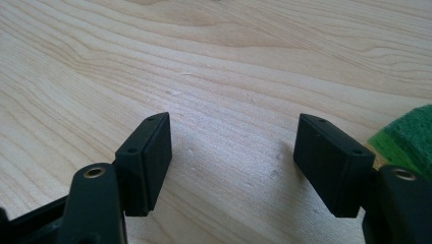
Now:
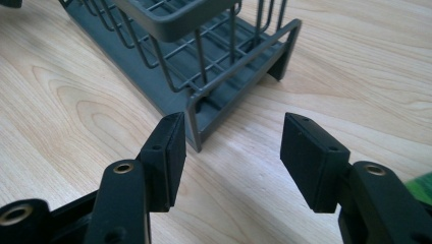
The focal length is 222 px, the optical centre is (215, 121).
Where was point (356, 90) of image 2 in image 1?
[307, 40]
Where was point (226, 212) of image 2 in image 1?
hidden
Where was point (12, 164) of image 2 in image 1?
out of view
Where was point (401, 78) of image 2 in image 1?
[357, 25]
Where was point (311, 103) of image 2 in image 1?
[255, 56]
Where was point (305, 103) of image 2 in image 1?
[248, 57]
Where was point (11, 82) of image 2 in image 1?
out of view
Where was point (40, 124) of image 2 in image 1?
out of view
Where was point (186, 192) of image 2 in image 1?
hidden
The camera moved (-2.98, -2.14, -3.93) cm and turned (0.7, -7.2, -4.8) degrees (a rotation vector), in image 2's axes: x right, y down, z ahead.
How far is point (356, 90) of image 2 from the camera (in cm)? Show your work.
Match in image 1: (307, 40)
Lens distortion: small
With the camera's turn undone = (307, 40) rotated by (-0.7, 7.2, 4.8) degrees = (348, 48)
Disparity in y = 48 - 90 = -42 px
Pixels from centre = 48 - 121 = -73 px
Depth = (focal length * move down - pixels from centre * move ahead) / disparity = (222 * (-2.14) - (-73) * (-3.93)) / (-42) = (-475.08 - 286.89) / (-42) = -761.97 / (-42) = 18.1 cm
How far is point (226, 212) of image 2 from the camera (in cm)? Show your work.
Match in image 1: hidden, so can't triangulate
Depth ~ 13.7 cm
